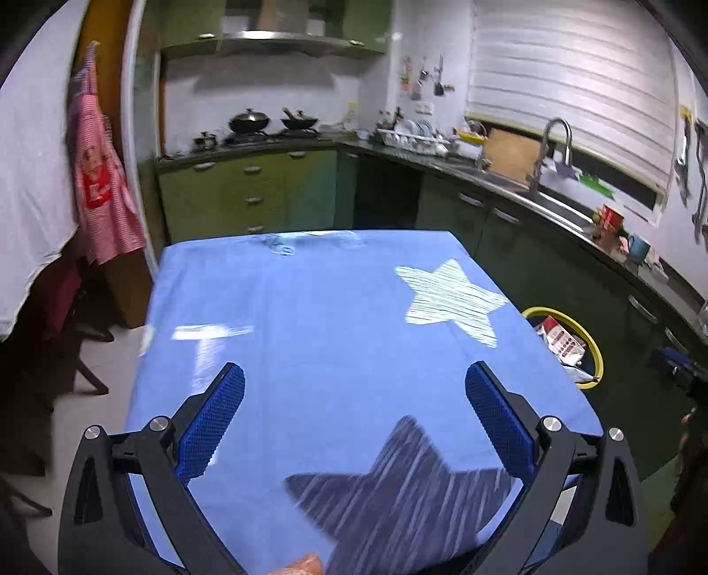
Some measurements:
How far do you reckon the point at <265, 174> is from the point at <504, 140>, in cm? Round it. 156 cm.
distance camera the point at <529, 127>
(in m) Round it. 1.12 m.
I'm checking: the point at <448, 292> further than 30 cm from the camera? Yes.
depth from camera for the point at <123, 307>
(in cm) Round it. 113 cm.
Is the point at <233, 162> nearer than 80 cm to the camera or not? No.
